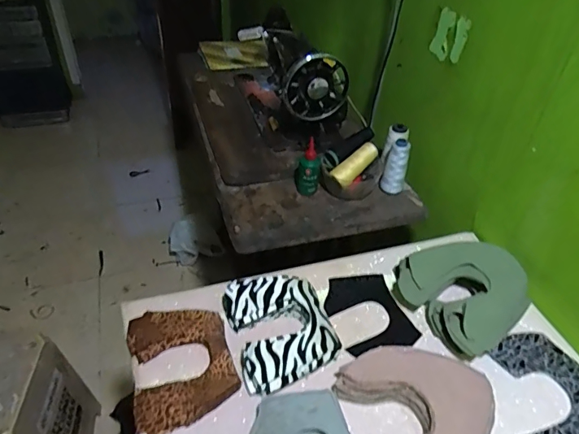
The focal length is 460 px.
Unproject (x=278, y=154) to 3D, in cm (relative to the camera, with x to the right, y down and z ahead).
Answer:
(-2.4, -13.6, 98.9)

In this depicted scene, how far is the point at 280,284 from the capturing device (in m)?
0.68

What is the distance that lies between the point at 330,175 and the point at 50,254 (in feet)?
4.15

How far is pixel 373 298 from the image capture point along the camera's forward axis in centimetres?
72.1

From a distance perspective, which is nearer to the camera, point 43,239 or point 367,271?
point 367,271

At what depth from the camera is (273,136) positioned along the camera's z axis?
101.0cm

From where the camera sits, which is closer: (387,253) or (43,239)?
(387,253)

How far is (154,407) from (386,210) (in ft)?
1.75

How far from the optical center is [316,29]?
51.57 inches

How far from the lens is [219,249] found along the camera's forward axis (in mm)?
1678

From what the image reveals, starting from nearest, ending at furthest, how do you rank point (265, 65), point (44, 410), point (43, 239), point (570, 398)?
point (570, 398), point (44, 410), point (265, 65), point (43, 239)

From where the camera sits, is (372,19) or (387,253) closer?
(387,253)

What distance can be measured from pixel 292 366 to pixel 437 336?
22.5 centimetres

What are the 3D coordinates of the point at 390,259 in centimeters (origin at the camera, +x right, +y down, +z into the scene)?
(16.7, 7.0, 75.6)

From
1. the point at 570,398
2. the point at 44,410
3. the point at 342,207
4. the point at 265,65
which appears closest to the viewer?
the point at 570,398

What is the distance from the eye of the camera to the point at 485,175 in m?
0.81

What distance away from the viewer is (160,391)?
58.0 centimetres

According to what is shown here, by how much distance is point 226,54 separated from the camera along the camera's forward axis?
1341 mm

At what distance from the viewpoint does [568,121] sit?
61.8cm

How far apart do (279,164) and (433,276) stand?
393 mm

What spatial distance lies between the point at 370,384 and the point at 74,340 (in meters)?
1.17

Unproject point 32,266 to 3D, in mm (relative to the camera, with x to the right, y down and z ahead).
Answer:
(-924, 177, 1648)

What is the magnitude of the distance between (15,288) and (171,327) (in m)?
1.21
